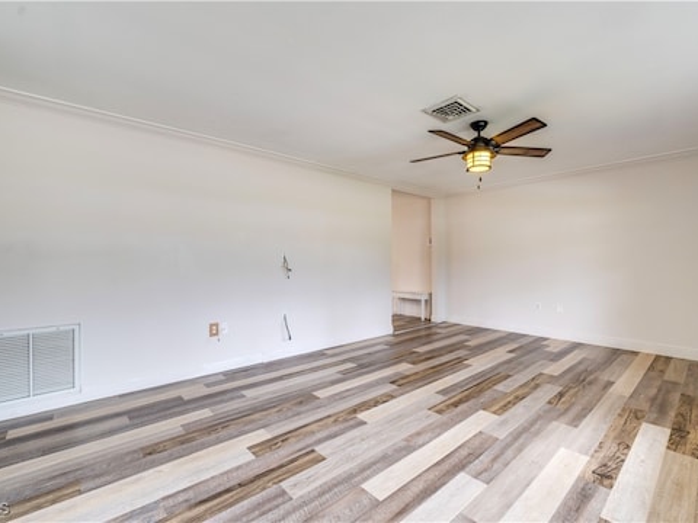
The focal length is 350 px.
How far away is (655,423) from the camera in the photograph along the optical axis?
227cm

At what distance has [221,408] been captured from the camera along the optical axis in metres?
2.98

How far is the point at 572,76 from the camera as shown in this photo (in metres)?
2.20

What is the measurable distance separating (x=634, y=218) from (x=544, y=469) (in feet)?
12.6

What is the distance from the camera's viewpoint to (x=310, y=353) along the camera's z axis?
15.0ft

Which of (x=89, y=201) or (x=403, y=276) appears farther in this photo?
(x=403, y=276)

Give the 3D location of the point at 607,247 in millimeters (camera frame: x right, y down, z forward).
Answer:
(3537, -191, 4320)

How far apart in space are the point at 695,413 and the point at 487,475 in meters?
1.98

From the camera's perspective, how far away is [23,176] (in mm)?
3086

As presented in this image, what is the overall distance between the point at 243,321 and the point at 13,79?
2.68m

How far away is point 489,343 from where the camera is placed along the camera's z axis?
468 cm

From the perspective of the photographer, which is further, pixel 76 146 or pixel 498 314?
pixel 498 314

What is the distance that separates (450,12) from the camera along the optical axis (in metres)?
1.74

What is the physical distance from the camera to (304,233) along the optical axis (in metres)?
4.64

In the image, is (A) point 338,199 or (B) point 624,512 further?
(A) point 338,199

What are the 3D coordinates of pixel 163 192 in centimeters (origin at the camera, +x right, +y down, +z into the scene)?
(-177, -68, 365)

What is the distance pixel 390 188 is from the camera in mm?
5648

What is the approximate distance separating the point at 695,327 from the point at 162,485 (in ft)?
17.6

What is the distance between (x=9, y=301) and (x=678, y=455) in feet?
15.9

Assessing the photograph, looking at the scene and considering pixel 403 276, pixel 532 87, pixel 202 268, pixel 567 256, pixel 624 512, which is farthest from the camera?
pixel 403 276

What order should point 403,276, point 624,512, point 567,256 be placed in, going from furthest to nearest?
point 403,276
point 567,256
point 624,512

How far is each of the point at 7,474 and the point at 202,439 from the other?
3.23ft

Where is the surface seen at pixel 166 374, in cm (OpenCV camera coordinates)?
(-174, 110, 365)
